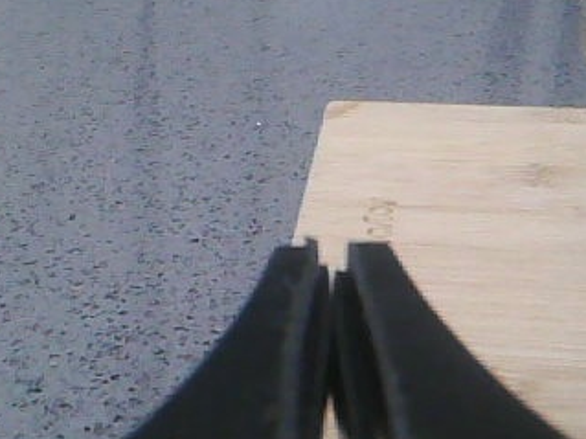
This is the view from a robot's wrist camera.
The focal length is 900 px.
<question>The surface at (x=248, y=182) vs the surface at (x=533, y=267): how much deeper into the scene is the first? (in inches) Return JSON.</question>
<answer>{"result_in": 3.3}</answer>
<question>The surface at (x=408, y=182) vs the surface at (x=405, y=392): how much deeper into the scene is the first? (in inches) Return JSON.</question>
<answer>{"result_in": 9.1}</answer>
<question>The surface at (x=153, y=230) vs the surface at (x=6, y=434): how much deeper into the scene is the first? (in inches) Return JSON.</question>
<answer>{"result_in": 3.4}</answer>
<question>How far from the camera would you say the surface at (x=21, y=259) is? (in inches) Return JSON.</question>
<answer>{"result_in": 12.1}</answer>
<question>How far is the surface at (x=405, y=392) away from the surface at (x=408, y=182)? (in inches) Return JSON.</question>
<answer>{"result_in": 9.2}</answer>
